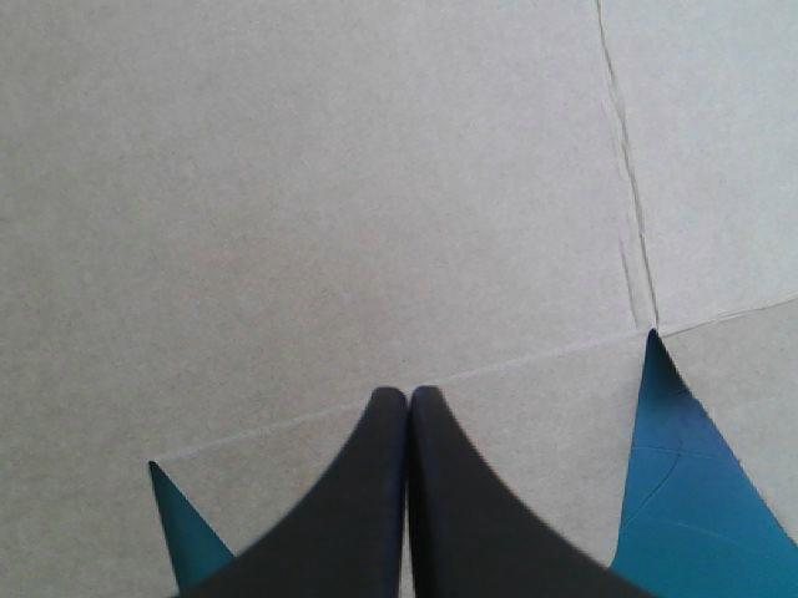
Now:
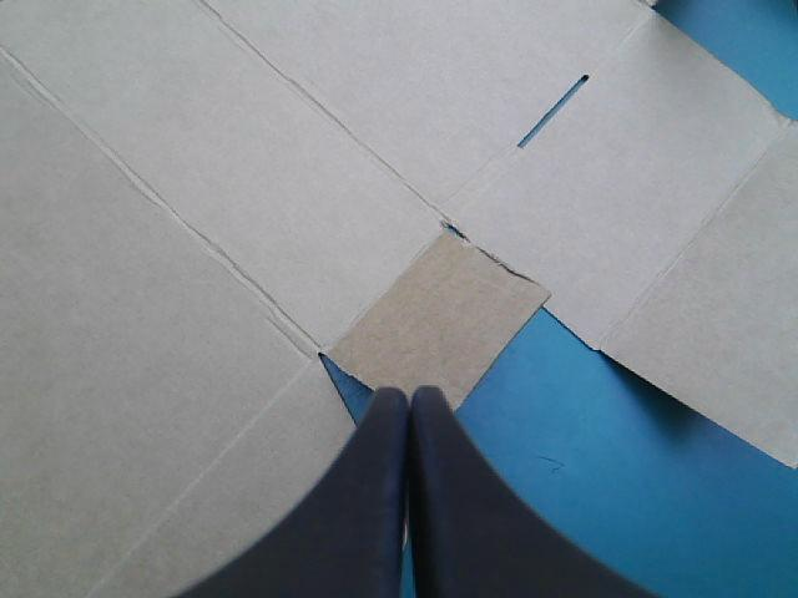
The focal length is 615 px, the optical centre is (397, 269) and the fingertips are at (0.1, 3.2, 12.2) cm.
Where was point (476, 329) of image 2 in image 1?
out of view
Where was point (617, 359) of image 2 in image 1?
out of view
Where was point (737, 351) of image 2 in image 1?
out of view
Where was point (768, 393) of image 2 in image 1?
out of view
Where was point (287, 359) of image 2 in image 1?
[610, 312]
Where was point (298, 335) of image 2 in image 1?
[642, 290]
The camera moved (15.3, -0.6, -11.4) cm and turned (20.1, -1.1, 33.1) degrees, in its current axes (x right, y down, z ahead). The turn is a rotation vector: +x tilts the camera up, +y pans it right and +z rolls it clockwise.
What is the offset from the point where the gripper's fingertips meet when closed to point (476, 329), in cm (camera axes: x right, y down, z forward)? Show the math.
Match in image 1: out of view, so can't triangulate
Depth ≈ 27.7 cm
Right of the camera = (x - centre x) × depth / focal length = (476 - 397) × 27.7 / 615 = 3.6 cm
Down from the camera = (y - centre y) × depth / focal length = (329 - 269) × 27.7 / 615 = 2.7 cm
From the fingertips = (right, down, depth) - fingertips = (3.6, 2.7, 27.7) - (0.1, 3.2, 12.2) = (3.5, -0.5, 15.5) cm
Between the fingers? no
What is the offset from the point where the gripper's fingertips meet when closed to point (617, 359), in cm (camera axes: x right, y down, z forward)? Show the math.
Match in image 1: out of view, so can't triangulate
Depth ≈ 32.1 cm
Right of the camera = (x - centre x) × depth / focal length = (617 - 397) × 32.1 / 615 = 11.5 cm
Down from the camera = (y - centre y) × depth / focal length = (359 - 269) × 32.1 / 615 = 4.7 cm
From the fingertips = (right, down, depth) - fingertips = (11.5, 4.7, 32.1) - (0.1, 3.2, 12.2) = (11.4, 1.5, 19.9) cm
Between the fingers? no
